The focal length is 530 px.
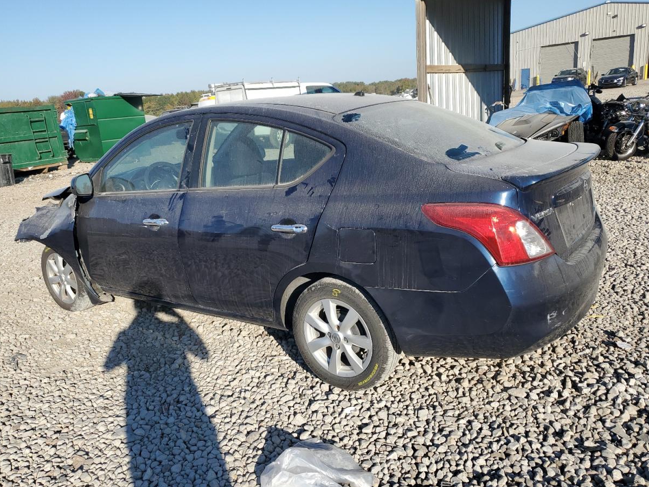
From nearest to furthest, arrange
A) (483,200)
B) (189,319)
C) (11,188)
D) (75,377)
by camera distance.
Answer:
1. (483,200)
2. (75,377)
3. (189,319)
4. (11,188)

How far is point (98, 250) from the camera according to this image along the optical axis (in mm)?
4274

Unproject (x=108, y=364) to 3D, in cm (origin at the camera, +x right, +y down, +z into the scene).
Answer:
(-162, 90, 392)

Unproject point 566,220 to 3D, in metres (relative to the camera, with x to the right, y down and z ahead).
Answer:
(1.31, -0.12, 2.83)

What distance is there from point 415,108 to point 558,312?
1758 mm

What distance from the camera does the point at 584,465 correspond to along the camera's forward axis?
2413mm

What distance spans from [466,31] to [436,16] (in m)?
1.33

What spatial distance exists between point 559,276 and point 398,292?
0.81 metres

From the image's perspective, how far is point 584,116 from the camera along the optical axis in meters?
10.0

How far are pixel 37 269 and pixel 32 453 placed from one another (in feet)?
12.9

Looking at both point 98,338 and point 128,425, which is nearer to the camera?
point 128,425

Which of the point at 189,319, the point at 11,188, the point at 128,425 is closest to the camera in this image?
the point at 128,425

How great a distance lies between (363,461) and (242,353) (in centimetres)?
149

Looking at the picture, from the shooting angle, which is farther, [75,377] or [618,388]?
[75,377]

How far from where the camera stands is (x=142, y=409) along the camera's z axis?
3286 millimetres

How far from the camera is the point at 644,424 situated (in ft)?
8.62

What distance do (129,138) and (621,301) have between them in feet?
13.0

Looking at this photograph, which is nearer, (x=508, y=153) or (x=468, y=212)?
(x=468, y=212)

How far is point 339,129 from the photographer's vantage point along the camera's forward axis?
3089mm

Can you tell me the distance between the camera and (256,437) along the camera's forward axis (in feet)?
9.52

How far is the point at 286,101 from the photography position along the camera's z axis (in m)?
3.59

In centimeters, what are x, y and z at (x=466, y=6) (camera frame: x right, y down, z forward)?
(331, -551, 1230)

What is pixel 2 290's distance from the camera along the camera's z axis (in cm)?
568
